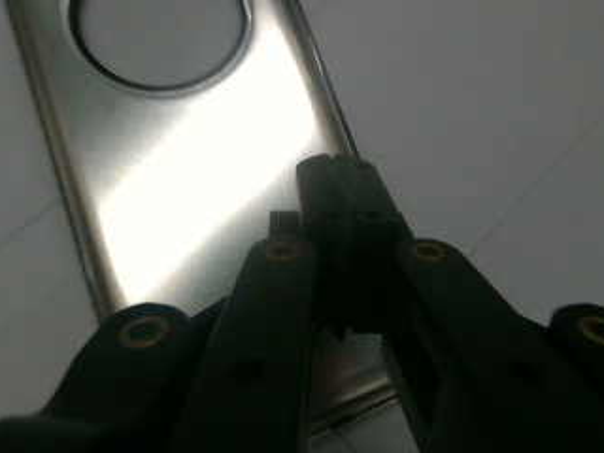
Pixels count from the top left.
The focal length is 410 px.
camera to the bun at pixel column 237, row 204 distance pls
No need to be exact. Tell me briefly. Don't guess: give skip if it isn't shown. skip
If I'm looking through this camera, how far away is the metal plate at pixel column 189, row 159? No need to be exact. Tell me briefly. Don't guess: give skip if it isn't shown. Roughly 0.12 m.
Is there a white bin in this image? Nope
